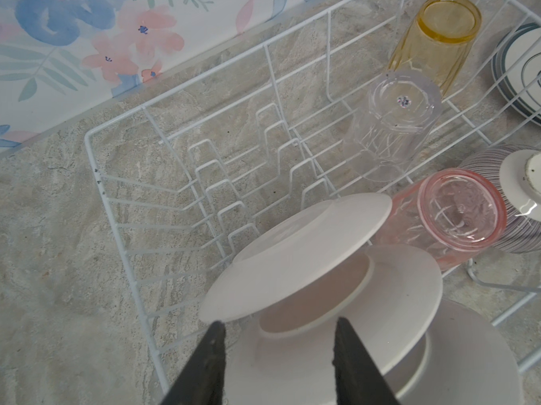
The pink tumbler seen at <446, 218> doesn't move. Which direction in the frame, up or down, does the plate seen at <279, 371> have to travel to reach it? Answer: up
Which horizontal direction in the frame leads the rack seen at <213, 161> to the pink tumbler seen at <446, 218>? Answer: right
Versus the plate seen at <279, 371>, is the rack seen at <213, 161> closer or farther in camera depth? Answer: farther
